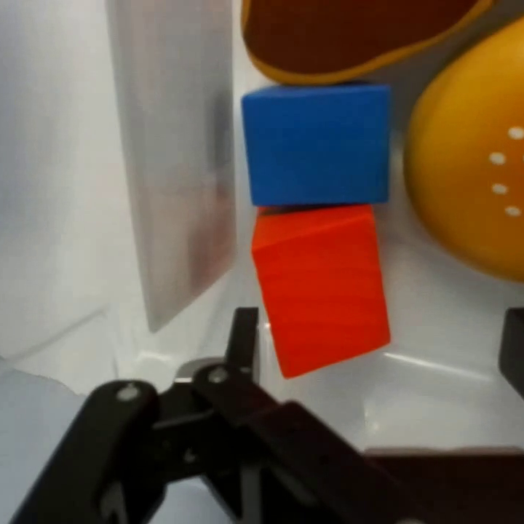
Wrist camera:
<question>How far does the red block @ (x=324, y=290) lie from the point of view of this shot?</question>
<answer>Close to 13.9 cm.</answer>
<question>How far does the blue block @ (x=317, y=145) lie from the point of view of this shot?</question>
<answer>Close to 13.7 cm.</answer>
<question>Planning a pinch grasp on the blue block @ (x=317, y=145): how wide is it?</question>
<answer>Just about 3.7 cm.</answer>
